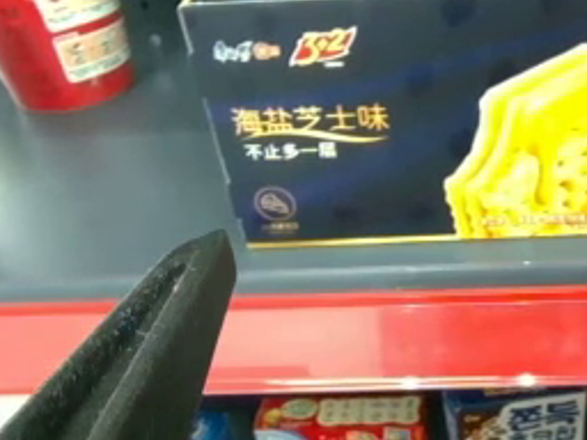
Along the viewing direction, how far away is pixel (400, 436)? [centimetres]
63.3 centimetres or so.
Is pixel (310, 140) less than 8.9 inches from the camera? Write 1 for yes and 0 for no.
0
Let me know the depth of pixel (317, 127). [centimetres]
29.2 centimetres, roughly.
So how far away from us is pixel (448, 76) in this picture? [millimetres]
About 269 millimetres.
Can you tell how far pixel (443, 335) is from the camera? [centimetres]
It's about 29.7 centimetres away.
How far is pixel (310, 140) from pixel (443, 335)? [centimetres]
It comes to 9.2 centimetres.
